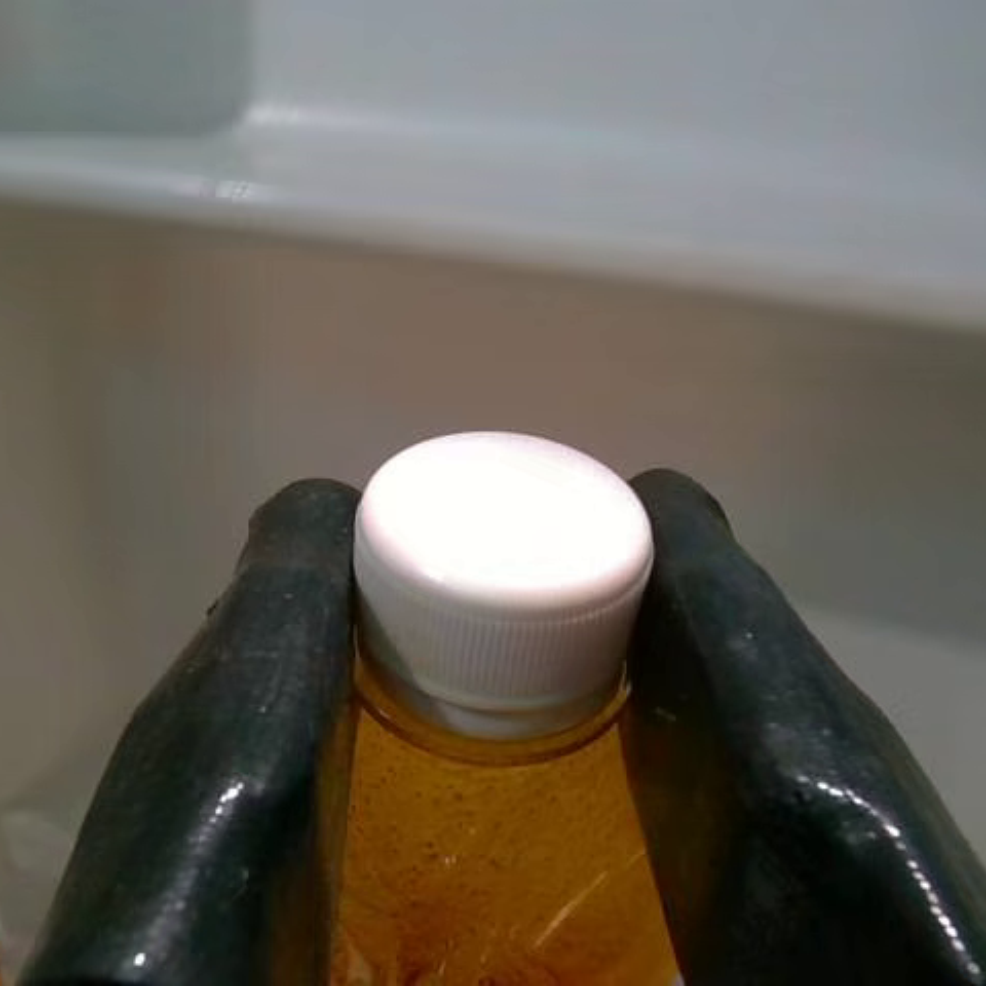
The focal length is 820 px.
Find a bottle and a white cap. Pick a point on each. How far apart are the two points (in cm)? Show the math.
Bottle: at (496, 861), depth ≈ 8.7 cm
White cap: at (504, 549), depth ≈ 7.2 cm
Gap in the image plane ≈ 3.5 cm
Depth gap = 8.7 − 7.2 = 1.5 cm
Straight-line distance = √(gap in the image plane² + depth gap²) = √(3.5² + 1.5²) = 3.8 cm
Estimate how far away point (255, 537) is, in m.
0.079
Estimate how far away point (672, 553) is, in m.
0.077
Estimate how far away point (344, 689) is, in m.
0.064
